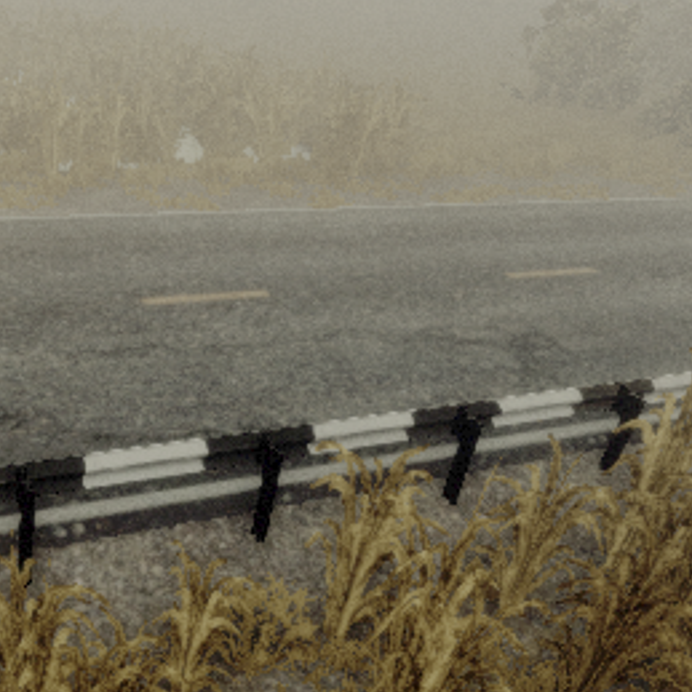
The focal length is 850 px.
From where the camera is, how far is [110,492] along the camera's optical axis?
22.8ft

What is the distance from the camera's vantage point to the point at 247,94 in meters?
19.0

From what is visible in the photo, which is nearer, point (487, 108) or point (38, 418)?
point (38, 418)

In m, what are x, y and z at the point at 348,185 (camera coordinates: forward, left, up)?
(17.73, 0.11, 3.13)

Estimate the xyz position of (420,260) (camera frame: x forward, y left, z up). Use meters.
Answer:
(13.70, -0.99, 1.25)

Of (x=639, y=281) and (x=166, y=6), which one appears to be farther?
(x=166, y=6)

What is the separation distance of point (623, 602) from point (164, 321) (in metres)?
6.07

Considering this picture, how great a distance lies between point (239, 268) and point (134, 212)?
3.24 meters

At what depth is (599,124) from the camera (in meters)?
27.8

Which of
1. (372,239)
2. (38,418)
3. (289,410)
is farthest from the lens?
(372,239)

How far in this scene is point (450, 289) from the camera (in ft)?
41.7

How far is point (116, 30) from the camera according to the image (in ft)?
78.4

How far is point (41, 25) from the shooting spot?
23.1 metres

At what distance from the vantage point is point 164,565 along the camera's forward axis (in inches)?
258

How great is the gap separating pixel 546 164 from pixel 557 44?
8046mm

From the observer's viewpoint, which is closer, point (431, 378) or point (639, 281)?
point (431, 378)

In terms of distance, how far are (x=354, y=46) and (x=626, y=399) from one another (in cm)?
3219

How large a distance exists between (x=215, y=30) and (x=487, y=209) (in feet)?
77.9

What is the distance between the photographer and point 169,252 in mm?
12125

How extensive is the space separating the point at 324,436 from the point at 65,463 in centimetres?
226

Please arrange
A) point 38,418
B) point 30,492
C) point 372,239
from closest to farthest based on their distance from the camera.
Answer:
point 30,492, point 38,418, point 372,239
